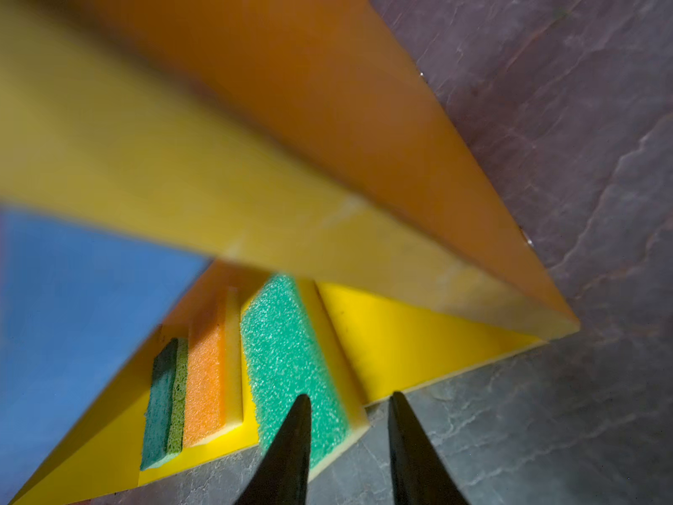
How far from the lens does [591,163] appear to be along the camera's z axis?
11.2 cm

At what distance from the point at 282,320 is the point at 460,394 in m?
0.109

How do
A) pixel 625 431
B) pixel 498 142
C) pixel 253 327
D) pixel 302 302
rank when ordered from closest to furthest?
pixel 625 431, pixel 498 142, pixel 302 302, pixel 253 327

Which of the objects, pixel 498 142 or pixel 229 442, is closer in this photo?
pixel 498 142

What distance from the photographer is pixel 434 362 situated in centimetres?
13.2

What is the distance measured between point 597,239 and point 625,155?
0.032 m

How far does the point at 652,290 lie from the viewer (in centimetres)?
9.3

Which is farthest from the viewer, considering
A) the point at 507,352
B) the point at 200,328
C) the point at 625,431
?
the point at 200,328

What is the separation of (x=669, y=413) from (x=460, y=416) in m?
0.067

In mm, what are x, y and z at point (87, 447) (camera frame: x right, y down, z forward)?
(-298, 220, 354)

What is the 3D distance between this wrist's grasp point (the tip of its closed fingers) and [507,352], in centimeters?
7.5

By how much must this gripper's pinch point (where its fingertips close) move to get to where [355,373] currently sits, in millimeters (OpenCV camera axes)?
(9, 15, 66)

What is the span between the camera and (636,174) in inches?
3.99

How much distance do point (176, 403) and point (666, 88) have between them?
0.417 meters

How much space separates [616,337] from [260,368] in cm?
18.2

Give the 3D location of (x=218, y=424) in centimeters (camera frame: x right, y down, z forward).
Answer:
(-8.9, 12.2, 22.1)

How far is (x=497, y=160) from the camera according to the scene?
140 mm

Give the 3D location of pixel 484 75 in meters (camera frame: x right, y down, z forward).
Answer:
(0.084, -0.094, 0.157)

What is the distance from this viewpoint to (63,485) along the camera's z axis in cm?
32.9

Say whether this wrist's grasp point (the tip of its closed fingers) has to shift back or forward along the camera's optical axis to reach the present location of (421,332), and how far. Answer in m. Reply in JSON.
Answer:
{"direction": "forward", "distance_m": 0.043}

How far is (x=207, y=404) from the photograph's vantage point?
0.239 metres

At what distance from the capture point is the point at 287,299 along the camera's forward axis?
0.187 meters

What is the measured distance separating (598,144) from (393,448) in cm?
13.4

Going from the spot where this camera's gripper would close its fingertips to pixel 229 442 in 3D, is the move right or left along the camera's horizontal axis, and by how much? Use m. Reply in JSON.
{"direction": "left", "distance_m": 0.088}

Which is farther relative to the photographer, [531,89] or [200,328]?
[200,328]

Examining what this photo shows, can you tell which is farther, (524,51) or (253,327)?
(253,327)

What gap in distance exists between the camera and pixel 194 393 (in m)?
0.260
